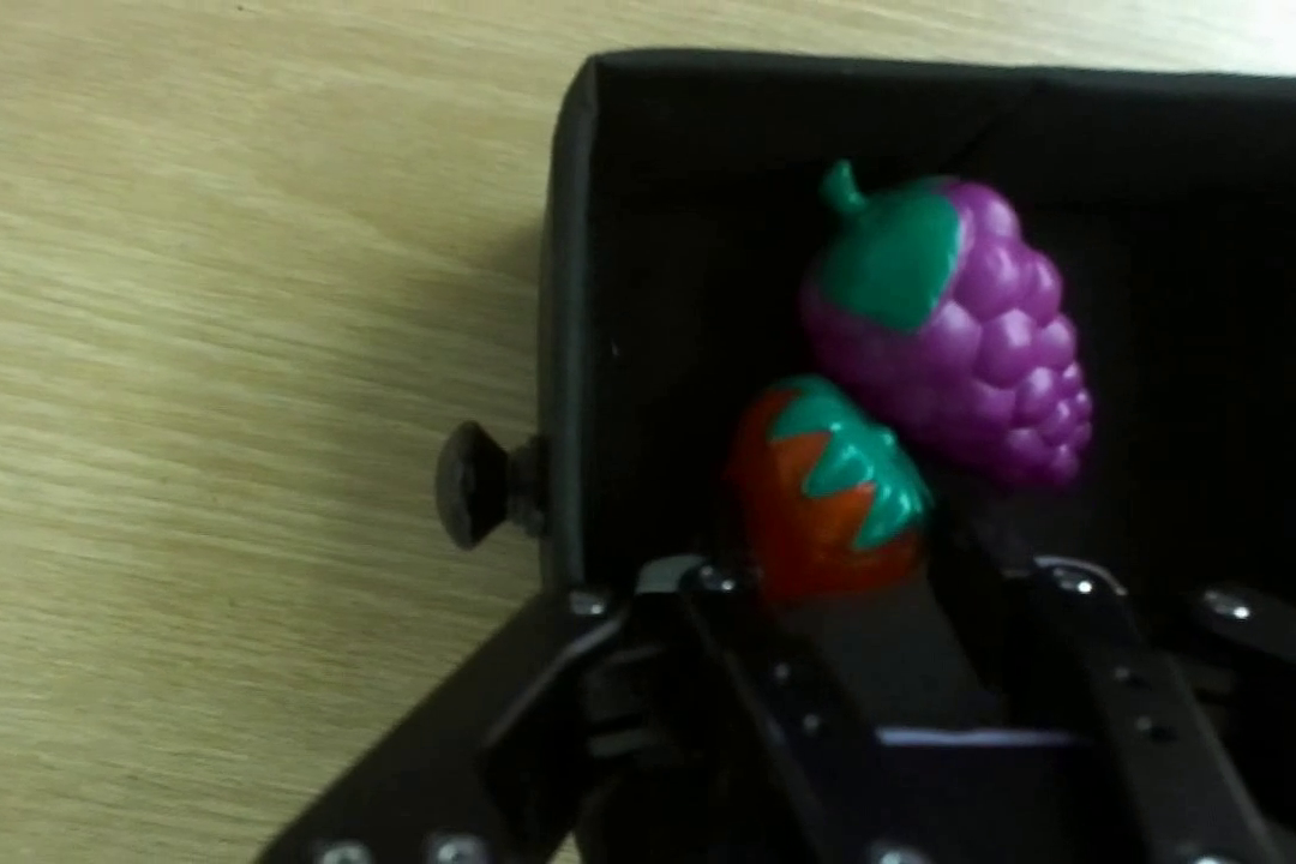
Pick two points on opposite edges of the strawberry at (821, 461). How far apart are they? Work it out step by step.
Real size ≈ 4.3 cm
Opposite edges: (797, 376), (858, 591)
Size in pixels = √((858 − 797)² + (591 − 376)²) = 223 px
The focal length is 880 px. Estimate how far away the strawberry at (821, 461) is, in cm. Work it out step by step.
Distance = focal length × real size ÷ size in pixels = 880 × 4.3 ÷ 223 = 17.0 cm
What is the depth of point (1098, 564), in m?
0.21
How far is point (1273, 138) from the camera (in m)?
0.17
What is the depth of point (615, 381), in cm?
20.0
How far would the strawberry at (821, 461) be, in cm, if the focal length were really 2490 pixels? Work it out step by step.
Distance = focal length × real size ÷ size in pixels = 2490 × 4.3 ÷ 223 = 48.0 cm
